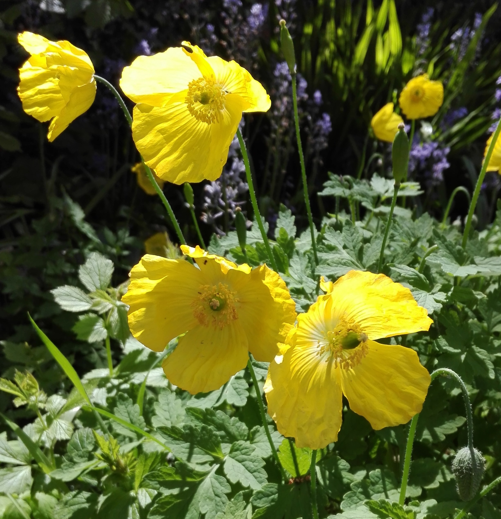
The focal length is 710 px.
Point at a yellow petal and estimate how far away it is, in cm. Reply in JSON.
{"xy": [304, 397], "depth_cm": 25.7}
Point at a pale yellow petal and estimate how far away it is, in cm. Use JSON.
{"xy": [378, 304], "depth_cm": 25.4}
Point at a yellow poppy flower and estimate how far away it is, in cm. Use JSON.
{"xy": [348, 360], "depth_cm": 26.3}
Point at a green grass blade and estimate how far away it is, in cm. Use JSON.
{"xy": [62, 362], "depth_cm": 29.6}
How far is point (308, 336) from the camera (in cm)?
26.4
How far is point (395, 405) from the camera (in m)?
0.259
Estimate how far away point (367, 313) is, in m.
0.260
